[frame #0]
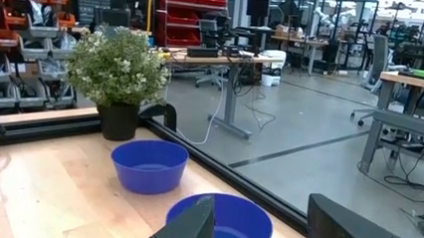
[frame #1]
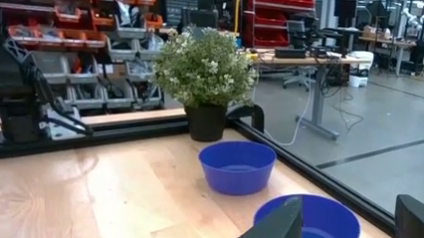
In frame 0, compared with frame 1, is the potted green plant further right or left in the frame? left
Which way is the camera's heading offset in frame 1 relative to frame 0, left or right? left
